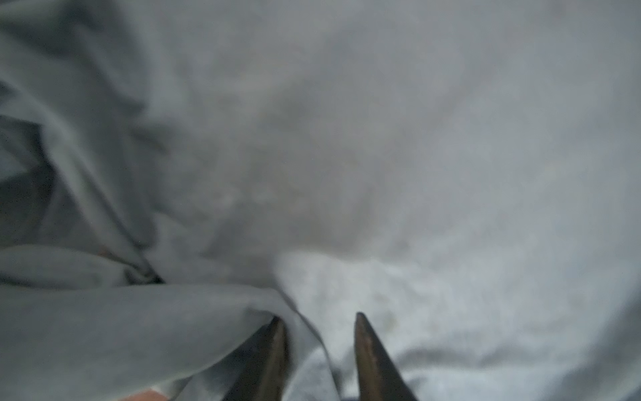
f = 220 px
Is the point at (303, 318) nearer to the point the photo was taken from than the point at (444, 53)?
Nope
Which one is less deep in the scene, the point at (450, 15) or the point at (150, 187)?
The point at (450, 15), by the look of it.
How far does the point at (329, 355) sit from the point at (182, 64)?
I'd say 0.170 m.
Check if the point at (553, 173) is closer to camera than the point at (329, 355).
Yep
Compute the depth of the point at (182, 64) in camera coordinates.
It's about 0.110 m away.
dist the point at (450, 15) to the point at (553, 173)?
~0.084 m
